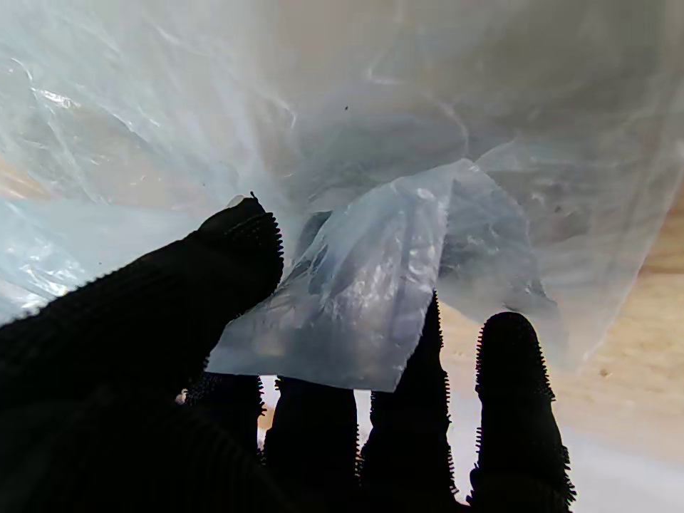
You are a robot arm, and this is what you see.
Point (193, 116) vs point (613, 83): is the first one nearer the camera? No
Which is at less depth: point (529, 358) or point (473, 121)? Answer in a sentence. Point (473, 121) is closer.
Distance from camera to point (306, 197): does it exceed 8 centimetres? Yes
